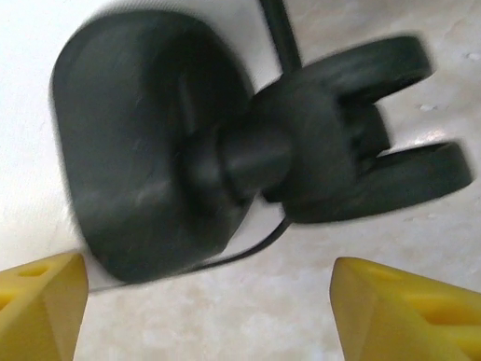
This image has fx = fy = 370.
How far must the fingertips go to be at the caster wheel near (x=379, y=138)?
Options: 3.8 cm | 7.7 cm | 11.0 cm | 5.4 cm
5.4 cm
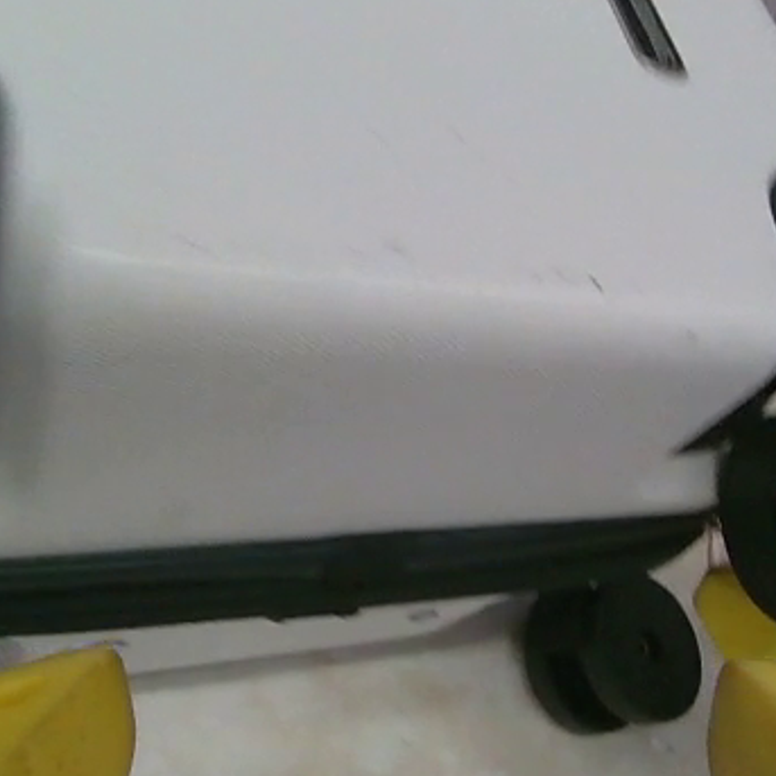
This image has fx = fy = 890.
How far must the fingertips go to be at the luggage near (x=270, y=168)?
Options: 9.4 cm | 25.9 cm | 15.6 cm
9.4 cm
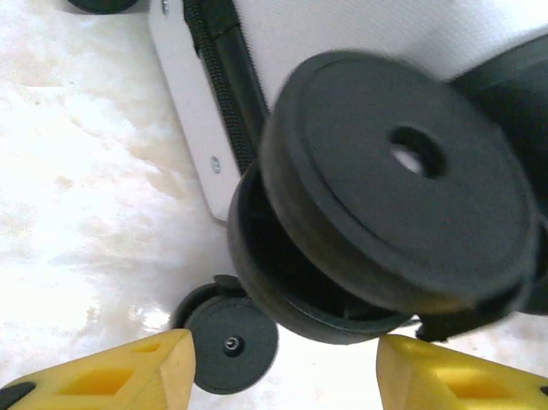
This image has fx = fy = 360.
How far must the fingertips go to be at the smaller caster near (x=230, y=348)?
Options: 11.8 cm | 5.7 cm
11.8 cm
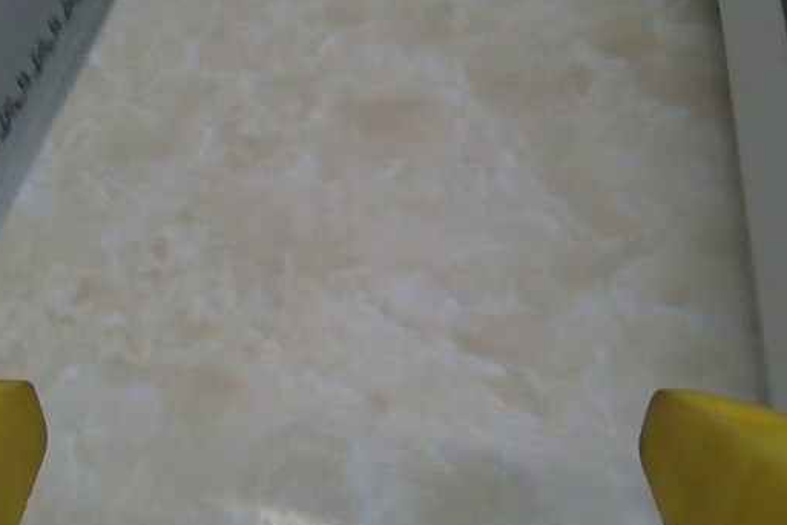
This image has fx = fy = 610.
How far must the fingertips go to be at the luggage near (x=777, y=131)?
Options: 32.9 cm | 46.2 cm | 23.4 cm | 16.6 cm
23.4 cm
